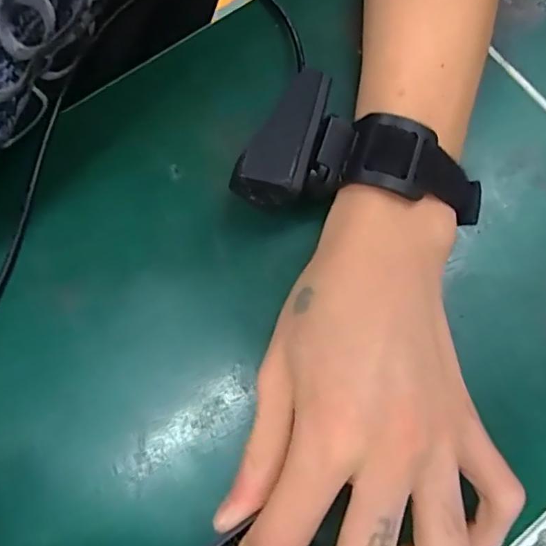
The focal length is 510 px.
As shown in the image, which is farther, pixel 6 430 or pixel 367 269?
pixel 6 430

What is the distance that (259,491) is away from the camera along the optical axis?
0.680ft

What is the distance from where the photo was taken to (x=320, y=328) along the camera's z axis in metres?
0.195

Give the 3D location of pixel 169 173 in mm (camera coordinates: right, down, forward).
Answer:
(-53, -54, 269)

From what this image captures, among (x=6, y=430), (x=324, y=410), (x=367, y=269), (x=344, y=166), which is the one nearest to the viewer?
(x=324, y=410)

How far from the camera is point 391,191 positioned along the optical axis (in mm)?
208

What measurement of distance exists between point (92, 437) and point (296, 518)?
120mm

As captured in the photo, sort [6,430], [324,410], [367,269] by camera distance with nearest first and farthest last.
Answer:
[324,410] → [367,269] → [6,430]

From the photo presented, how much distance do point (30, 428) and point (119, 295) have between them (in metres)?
0.071

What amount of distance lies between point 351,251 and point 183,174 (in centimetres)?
11.1

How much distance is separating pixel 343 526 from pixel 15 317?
180 millimetres

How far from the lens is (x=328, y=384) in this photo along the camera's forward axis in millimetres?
181

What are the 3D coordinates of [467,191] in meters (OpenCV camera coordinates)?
(0.090, -0.038, 0.223)

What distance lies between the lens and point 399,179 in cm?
20.5

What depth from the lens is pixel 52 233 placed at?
265 millimetres

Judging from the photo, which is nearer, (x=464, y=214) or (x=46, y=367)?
(x=464, y=214)

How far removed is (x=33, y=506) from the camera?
24.8 centimetres

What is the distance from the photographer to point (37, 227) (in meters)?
0.265

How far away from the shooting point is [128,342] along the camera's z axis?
0.266 m

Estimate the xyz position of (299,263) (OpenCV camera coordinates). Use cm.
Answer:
(1.4, -0.6, 25.2)

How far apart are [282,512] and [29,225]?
0.183 meters

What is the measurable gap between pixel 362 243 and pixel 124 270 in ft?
0.422

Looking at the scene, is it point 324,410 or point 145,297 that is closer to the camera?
point 324,410
